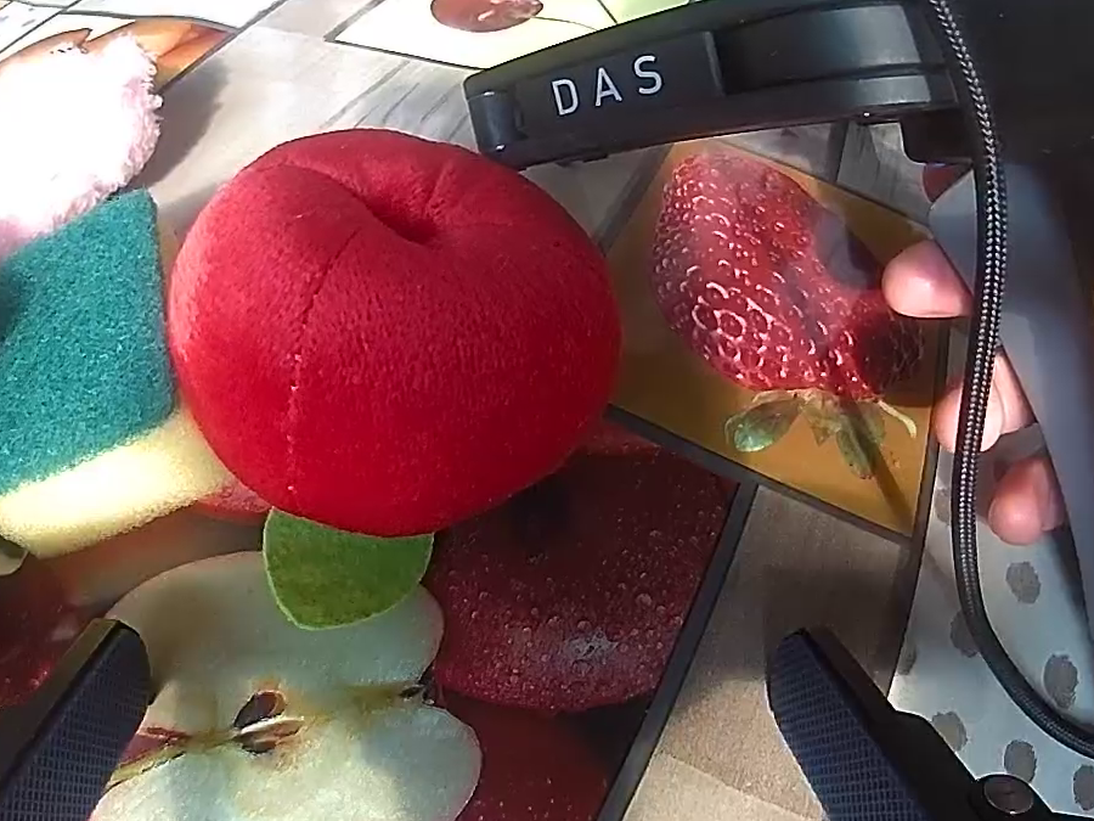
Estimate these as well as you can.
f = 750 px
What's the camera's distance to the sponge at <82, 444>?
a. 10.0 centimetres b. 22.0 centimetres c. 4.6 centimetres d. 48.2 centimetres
a.
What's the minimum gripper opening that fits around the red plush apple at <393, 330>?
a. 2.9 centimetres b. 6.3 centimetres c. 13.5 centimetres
b.
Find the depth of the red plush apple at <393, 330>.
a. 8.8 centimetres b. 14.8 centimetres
a.
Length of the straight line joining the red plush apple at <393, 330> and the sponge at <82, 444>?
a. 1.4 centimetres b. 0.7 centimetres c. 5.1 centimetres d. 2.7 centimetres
c.
